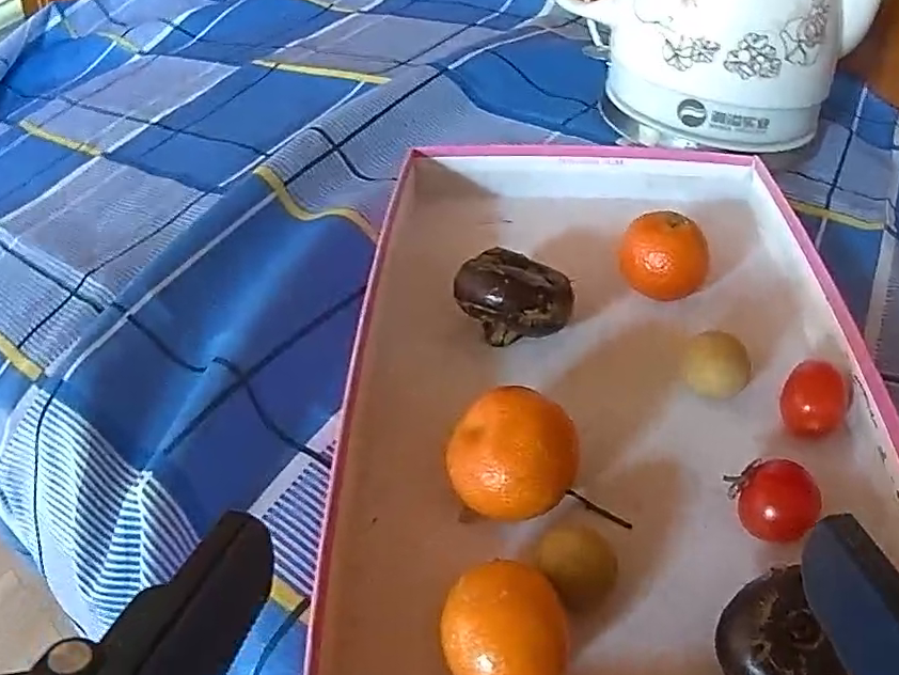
**A list of the two items meant to run from right to left was accidentally written left to right. Which item heads that mistaken list, the dark wrinkled fruit at pixel (502,288) or the white kettle?**
The dark wrinkled fruit

**Wedging a spacer between the dark wrinkled fruit at pixel (502,288) and the small yellow fruit at pixel (715,360), should it be placed just right or left of the dark wrinkled fruit at pixel (502,288) in the image?**
Right

**Pulling the white kettle toward the side edge of the photo it's closest to: left or right?**
Right

**If you kept only the pixel columns with index above width / 2, would the small yellow fruit at pixel (715,360) still be visible?**
Yes

